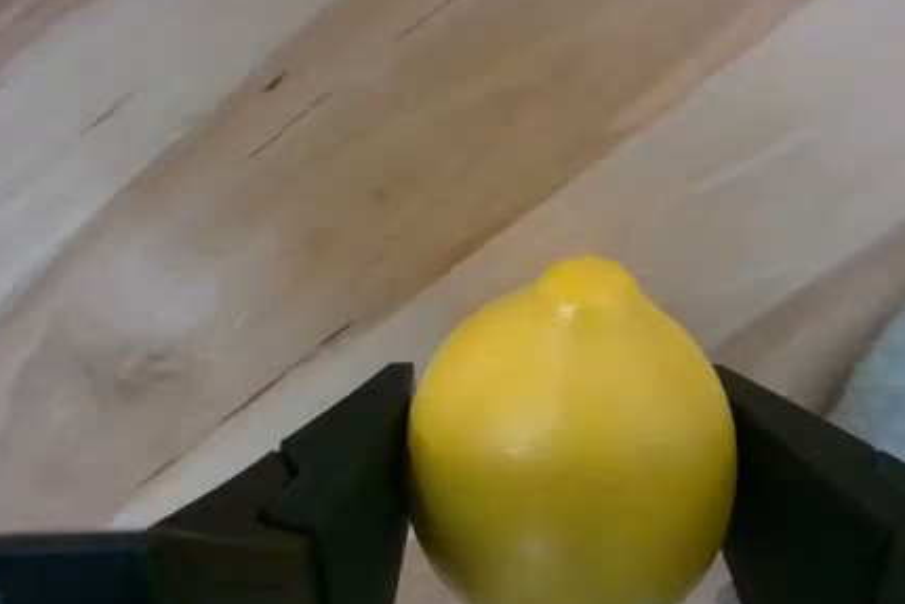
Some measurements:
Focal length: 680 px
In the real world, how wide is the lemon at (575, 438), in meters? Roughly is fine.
0.04 meters.

